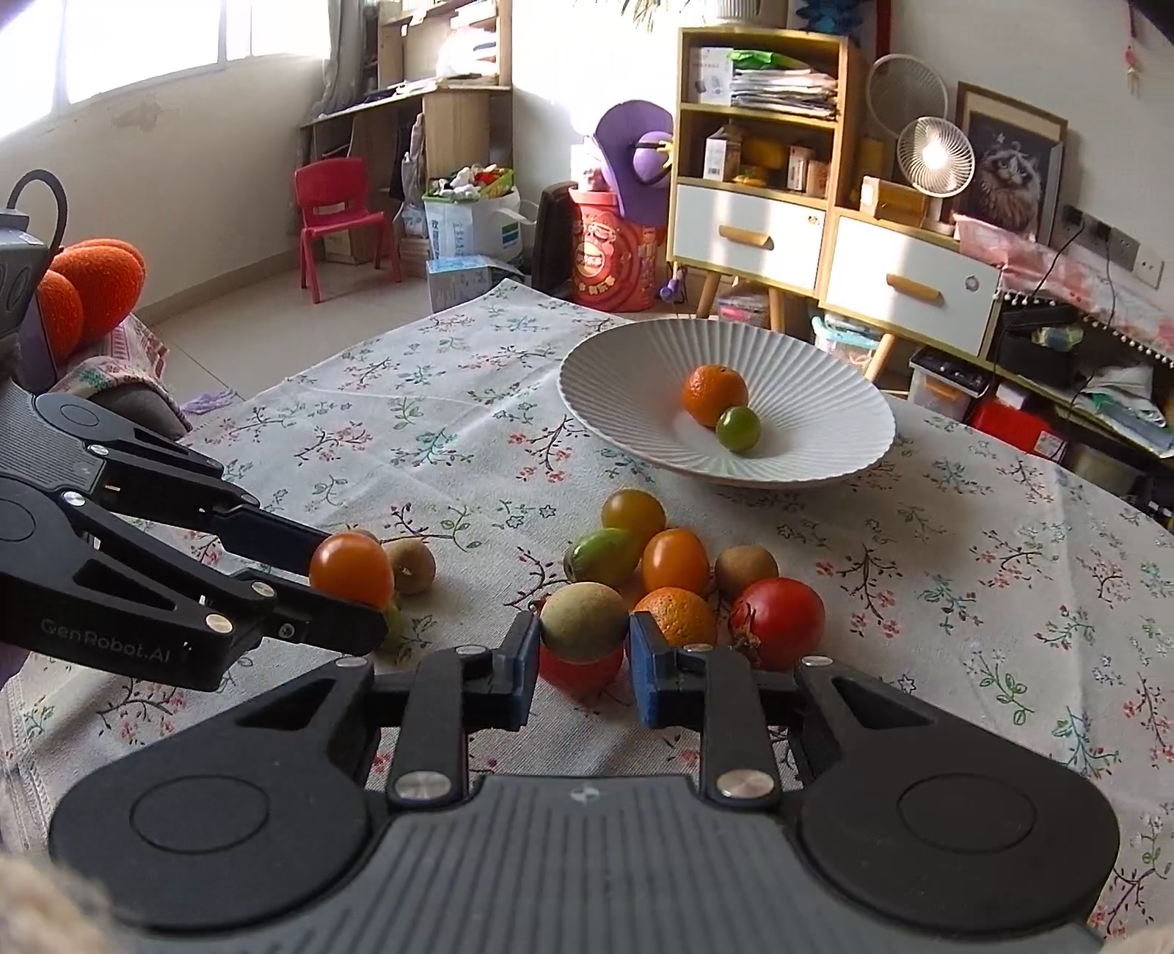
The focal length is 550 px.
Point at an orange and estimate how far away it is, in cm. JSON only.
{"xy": [714, 395], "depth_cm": 32.5}
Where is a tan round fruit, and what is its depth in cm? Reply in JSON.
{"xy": [585, 621], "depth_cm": 14.6}
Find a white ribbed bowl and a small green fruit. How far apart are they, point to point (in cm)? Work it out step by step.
White ribbed bowl: pixel (808, 412), depth ~ 33.8 cm
Small green fruit: pixel (738, 428), depth ~ 31.0 cm
Gap across the image ~ 6.1 cm
Depth gap = 33.8 - 31.0 = 2.8 cm
Distance = sqrt(gap across the image**2 + depth gap**2) = sqrt(6.1**2 + 2.8**2) = 6.7 cm
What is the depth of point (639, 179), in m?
1.196
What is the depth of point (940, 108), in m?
0.785
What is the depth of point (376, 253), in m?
1.895
